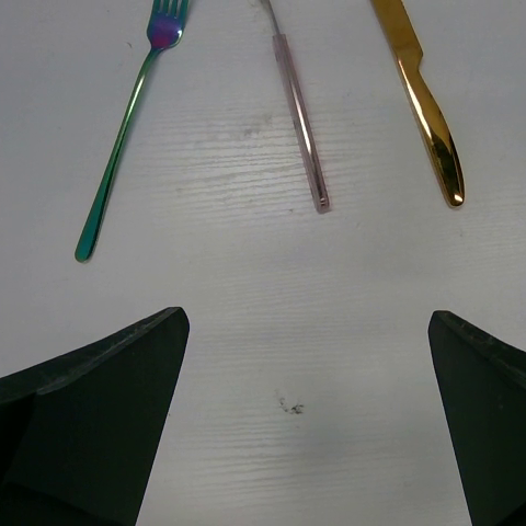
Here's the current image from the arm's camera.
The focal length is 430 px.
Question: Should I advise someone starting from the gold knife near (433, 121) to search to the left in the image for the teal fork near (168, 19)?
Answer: yes

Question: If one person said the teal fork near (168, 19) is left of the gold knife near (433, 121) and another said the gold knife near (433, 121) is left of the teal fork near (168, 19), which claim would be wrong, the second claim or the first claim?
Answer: the second claim

